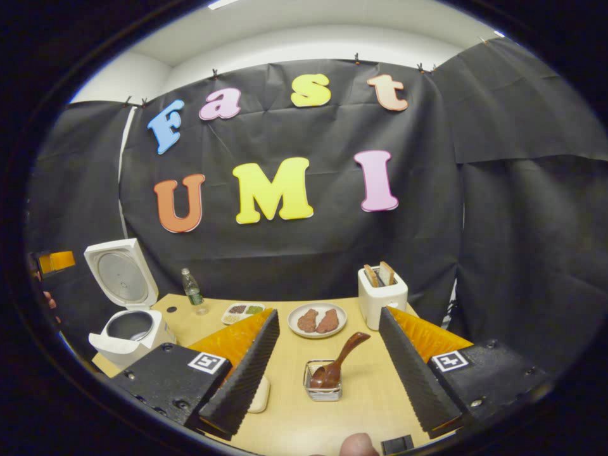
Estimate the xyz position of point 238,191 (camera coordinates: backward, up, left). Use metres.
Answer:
(-0.859, 0.182, 0.293)

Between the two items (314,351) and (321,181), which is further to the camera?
(321,181)

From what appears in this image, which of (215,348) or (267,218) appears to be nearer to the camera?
(215,348)

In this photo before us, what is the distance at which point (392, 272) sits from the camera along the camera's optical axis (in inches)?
21.36

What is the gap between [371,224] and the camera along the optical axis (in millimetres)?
825

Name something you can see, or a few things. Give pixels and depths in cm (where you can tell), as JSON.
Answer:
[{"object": "small chopstick holder", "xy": [322, 387]}, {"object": "cooker", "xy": [129, 332]}, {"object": "wooden spoon", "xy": [338, 364], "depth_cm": 30.5}]

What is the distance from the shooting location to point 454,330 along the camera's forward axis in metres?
0.731

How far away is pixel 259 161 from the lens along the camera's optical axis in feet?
2.762

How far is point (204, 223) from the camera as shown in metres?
0.877

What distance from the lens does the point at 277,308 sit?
0.725 metres

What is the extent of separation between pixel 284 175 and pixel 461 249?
3.027 ft

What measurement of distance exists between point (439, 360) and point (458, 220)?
965 mm

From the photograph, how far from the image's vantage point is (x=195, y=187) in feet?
2.795

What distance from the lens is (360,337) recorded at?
11.93 inches

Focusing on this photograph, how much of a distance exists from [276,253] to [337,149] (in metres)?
0.571

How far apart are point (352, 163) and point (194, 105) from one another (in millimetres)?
909

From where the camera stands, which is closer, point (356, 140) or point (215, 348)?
point (215, 348)

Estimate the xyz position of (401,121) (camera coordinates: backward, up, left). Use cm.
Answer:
(-74.6, 57.3, -43.7)
